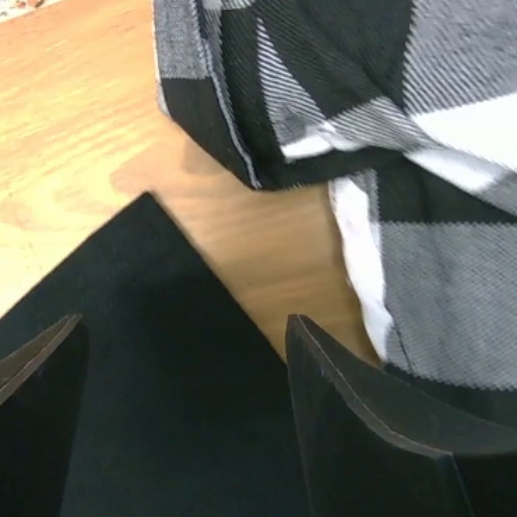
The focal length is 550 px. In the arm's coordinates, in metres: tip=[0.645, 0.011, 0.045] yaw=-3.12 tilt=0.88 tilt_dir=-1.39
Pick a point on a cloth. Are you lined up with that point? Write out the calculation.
Cloth: pixel (446, 67)
Going straight down, the gripper lands at: (198, 319)
Error right in the picture ≈ 0.062 m
Error up in the picture ≈ 0.059 m
Picture right, in the arm's axes = (cos(yaw), sin(yaw)) = (cos(-3.12), sin(-3.12)) = (-1.000, -0.022)
Picture up, in the arm's axes = (-sin(yaw), cos(yaw)) = (0.022, -1.000)
Move = error right × picture right + error up × picture up = 0.062 × (-1.000, -0.022) + 0.059 × (0.022, -1.000) = (-0.061, -0.060) m
New position = tip + move = (0.645, 0.011) + (-0.061, -0.060) = (0.584, -0.049) m
Length of the move = √((-0.061)² + (-0.060)²) = 0.086 m
Lined up (within 0.02 m)? 0.086 ≥ 0.02, so no
